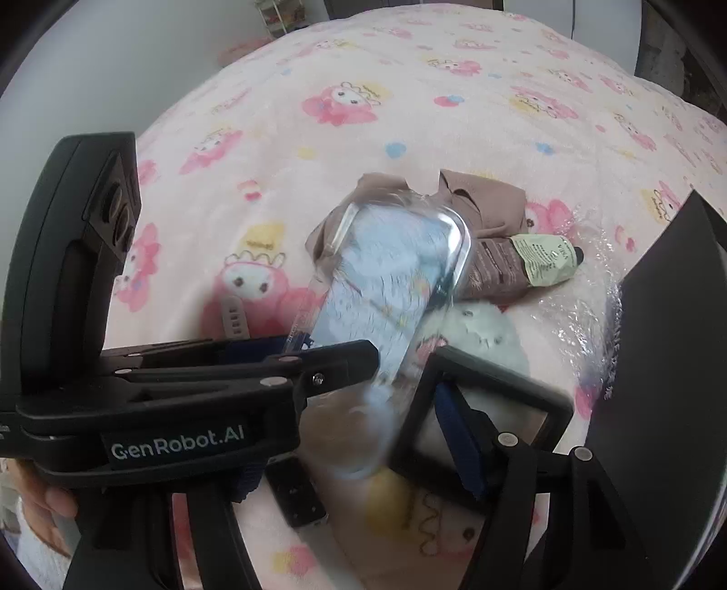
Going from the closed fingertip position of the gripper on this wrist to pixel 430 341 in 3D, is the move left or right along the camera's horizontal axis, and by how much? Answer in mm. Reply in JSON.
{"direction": "right", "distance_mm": 31}

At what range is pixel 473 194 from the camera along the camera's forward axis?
0.168 m

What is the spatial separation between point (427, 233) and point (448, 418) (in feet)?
0.285

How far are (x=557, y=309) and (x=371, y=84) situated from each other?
29.8cm

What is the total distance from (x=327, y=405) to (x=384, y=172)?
0.168 metres

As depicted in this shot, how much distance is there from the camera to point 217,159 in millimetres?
244

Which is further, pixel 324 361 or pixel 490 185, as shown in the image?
pixel 490 185

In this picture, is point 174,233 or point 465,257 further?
point 174,233

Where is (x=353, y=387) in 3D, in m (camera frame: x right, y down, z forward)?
(-0.003, 0.037, 0.132)

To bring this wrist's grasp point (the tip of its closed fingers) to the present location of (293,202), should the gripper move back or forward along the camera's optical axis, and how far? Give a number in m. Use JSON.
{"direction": "forward", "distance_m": 0.072}

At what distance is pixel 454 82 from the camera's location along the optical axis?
240 millimetres

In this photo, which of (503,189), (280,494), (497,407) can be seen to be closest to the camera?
(497,407)

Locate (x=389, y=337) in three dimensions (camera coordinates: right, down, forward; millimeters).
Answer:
(14, 13, 131)

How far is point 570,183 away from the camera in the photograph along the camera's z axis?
0.163 m

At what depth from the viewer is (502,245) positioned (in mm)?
141

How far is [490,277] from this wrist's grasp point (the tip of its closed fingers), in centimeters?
8.5

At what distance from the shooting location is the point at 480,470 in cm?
6.5

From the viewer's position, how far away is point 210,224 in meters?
0.210

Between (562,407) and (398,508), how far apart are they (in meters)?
0.090

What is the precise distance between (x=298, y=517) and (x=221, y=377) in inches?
3.91

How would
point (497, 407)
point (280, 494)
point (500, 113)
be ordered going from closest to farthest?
point (497, 407) < point (280, 494) < point (500, 113)

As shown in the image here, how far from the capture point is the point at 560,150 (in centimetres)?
17.5

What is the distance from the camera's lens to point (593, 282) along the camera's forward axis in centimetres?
13.6

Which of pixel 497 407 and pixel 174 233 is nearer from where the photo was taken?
pixel 497 407

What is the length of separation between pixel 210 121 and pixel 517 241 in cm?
42.1

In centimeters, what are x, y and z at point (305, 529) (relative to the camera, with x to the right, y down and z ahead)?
(-2.9, 11.7, 11.4)

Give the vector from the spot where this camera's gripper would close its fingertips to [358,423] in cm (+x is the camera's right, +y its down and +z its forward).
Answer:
(-0.2, 1.9, 0.0)
